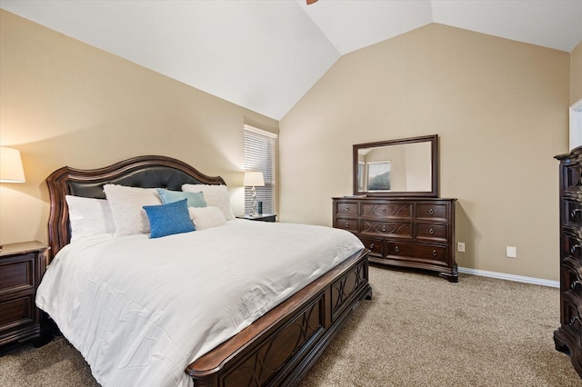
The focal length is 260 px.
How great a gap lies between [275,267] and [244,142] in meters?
3.28

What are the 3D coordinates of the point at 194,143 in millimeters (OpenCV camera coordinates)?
(-1349, -703, 3562)

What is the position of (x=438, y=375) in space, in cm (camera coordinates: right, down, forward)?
(89, 109, 153)

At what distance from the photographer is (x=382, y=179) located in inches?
155

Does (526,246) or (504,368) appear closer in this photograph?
(504,368)

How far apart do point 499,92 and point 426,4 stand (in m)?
1.42

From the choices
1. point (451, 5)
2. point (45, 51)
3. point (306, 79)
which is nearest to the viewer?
point (45, 51)

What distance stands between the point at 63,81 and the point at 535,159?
16.6 ft

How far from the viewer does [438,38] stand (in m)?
3.51

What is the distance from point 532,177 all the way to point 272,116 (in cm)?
391

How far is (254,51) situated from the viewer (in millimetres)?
3434

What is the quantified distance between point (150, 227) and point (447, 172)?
365 centimetres

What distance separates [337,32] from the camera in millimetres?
3719

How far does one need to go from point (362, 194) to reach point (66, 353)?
3.74 m

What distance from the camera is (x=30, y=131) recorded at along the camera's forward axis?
7.23 ft

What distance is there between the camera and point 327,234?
88.4 inches

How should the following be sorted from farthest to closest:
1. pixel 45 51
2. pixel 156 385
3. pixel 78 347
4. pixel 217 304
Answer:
1. pixel 45 51
2. pixel 78 347
3. pixel 217 304
4. pixel 156 385

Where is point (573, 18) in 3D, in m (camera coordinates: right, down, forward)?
(2.65, -1.64, 2.40)

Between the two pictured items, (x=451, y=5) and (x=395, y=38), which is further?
(x=395, y=38)

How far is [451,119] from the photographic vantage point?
3.45 metres

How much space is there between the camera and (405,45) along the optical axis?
376cm

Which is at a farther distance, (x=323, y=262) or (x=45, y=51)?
(x=45, y=51)

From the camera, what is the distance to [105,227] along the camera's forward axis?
2.26 meters
